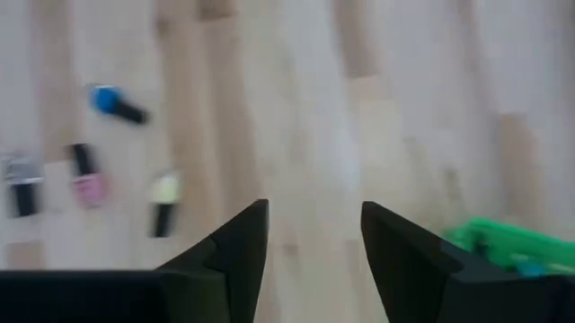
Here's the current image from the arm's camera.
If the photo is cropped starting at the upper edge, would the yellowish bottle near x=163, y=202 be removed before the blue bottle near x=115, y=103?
No.
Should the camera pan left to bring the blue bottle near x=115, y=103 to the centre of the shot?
Yes.
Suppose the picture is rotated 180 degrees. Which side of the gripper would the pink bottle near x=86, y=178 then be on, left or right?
Right.
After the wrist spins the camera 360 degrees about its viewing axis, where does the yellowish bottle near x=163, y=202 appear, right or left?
Left.
